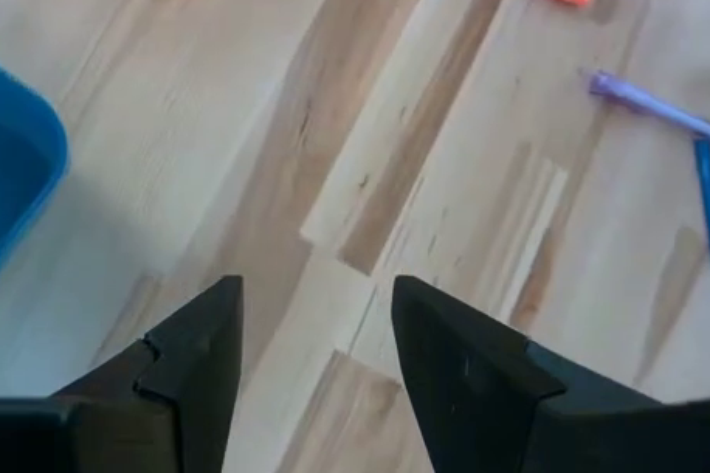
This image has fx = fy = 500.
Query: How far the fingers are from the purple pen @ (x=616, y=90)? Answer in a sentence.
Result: Distance from the claw tips to the purple pen @ (x=616, y=90) is estimated at 28.5 centimeters.
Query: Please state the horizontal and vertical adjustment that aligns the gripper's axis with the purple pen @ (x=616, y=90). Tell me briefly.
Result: Go 19.0 centimeters right and 2.3 centimeters up.
